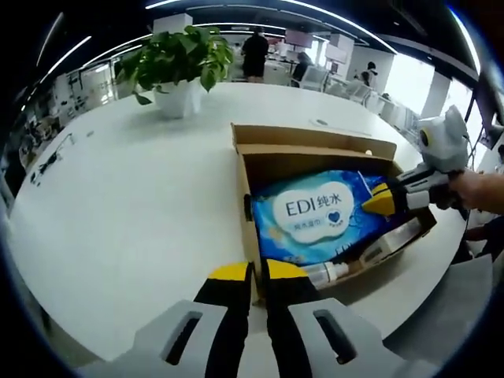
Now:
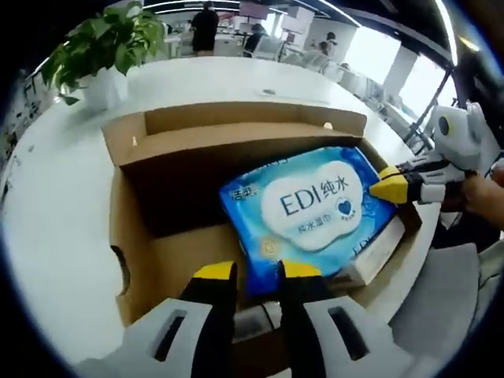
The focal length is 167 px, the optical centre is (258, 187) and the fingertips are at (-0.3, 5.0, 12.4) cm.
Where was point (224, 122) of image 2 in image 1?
[286, 143]
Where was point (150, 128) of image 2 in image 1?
[238, 139]
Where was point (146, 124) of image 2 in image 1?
[236, 135]
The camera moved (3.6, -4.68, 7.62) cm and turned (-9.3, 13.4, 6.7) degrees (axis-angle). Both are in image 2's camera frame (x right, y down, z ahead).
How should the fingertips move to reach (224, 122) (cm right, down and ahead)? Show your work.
Same point in image 1: (286, 143)
Lens distortion: too large to triangulate
Depth ≈ 26.0 cm
Right of the camera ≈ -5.7 cm
Down from the camera ≈ -11.0 cm
Offset = (right, down, depth) - fingertips = (-5.7, -11.0, 26.0) - (-0.3, 5.0, 12.4) = (-5.4, -16.0, 13.6) cm
Between the fingers? no
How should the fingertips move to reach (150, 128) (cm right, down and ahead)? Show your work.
Same point in image 1: (238, 139)
Lens distortion: too large to triangulate
Depth ≈ 20.5 cm
Right of the camera ≈ -16.6 cm
Down from the camera ≈ -9.1 cm
Offset = (right, down, depth) - fingertips = (-16.6, -9.1, 20.5) - (-0.3, 5.0, 12.4) = (-16.3, -14.1, 8.1) cm
Between the fingers? no
